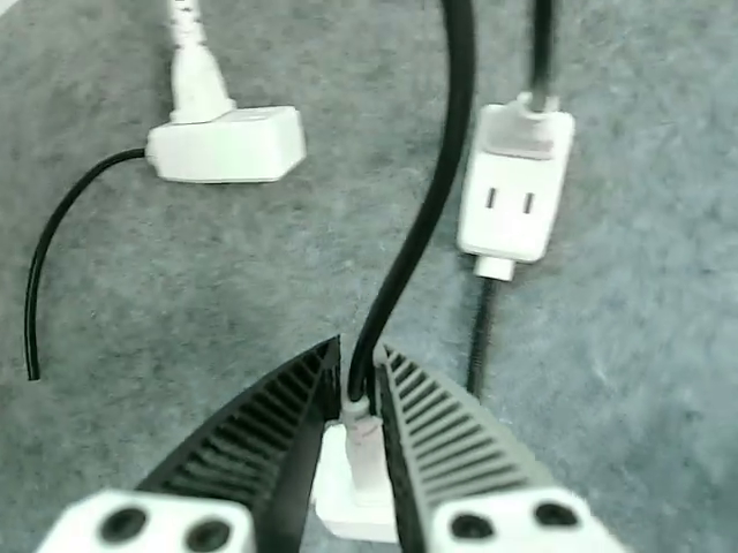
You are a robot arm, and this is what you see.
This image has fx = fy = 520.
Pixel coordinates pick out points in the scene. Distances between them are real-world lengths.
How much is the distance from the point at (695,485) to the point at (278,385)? 14.4 cm
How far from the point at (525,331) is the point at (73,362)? 17.3 cm
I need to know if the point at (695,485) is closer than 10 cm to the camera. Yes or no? no
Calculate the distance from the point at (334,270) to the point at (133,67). 10.7 cm
